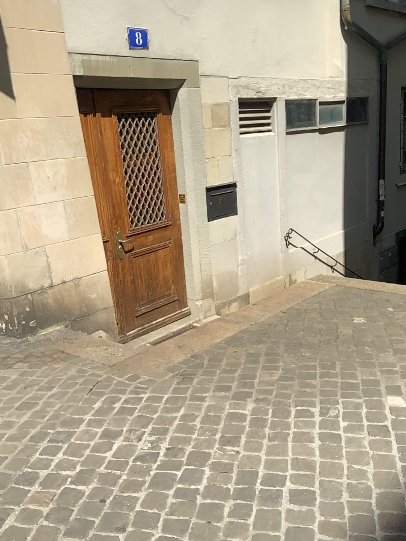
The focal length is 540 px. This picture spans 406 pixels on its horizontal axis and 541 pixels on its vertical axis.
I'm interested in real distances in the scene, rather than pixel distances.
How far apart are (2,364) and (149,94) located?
9.12 ft

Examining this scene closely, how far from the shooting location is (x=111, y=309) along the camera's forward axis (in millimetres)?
4398

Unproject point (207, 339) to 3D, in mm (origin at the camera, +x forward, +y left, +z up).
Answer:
(3845, -33, -489)

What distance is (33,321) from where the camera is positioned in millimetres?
3929

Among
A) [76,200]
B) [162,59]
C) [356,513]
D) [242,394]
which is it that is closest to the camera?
[356,513]

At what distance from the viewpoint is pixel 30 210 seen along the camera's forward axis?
3866 millimetres

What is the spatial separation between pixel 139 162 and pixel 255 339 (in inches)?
85.2

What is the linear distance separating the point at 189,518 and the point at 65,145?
9.69 feet

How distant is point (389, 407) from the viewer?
8.46 ft

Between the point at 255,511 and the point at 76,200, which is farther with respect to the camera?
the point at 76,200

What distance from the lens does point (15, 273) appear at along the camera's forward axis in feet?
12.6

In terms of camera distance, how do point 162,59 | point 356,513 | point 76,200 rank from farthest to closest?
1. point 162,59
2. point 76,200
3. point 356,513

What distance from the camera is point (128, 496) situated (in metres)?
2.08

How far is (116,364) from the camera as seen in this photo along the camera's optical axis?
3303 mm

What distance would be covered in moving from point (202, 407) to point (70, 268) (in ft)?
6.19

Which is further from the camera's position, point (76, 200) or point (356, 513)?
point (76, 200)

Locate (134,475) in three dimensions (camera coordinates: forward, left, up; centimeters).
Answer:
(220, 28, -82)

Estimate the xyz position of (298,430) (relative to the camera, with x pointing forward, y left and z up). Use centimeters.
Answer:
(243, -43, -72)

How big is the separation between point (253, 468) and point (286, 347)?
130cm

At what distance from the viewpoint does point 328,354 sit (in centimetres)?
324

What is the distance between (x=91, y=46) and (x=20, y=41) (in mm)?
623

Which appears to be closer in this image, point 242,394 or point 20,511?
point 20,511

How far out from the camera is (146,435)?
2468 millimetres
